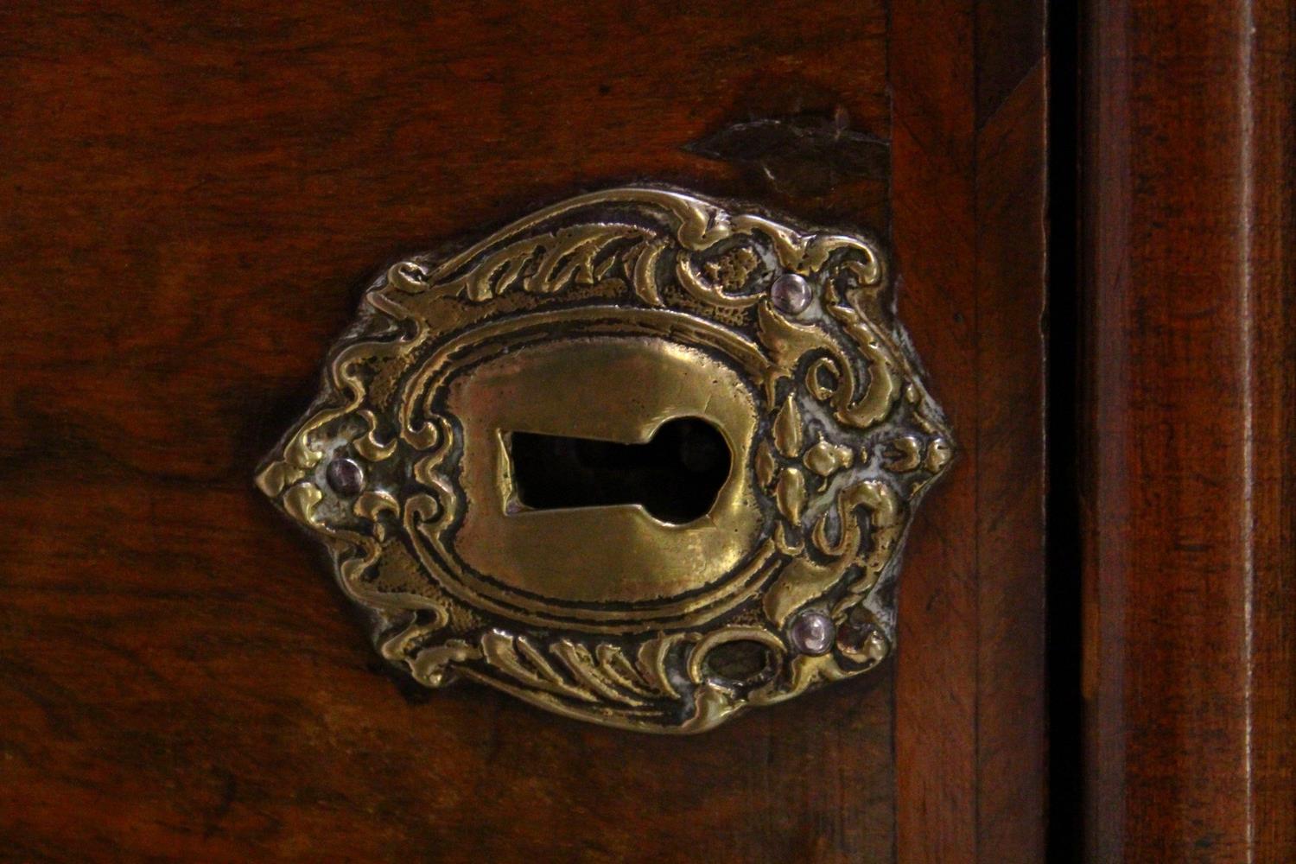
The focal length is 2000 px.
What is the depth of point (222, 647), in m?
0.169
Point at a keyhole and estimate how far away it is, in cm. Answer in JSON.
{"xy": [625, 472], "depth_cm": 16.1}
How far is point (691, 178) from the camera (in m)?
0.156
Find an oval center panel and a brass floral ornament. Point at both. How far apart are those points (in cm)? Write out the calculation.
Oval center panel: pixel (606, 454), depth ≈ 16.2 cm
Brass floral ornament: pixel (625, 378), depth ≈ 15.5 cm
Offset across the image ≈ 0.6 cm
Depth offset = 16.2 − 15.5 = 0.7 cm
Straight-line distance = √(offset across the image² + depth offset²) = √(0.6² + 0.7²) = 0.9 cm
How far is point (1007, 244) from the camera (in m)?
0.150
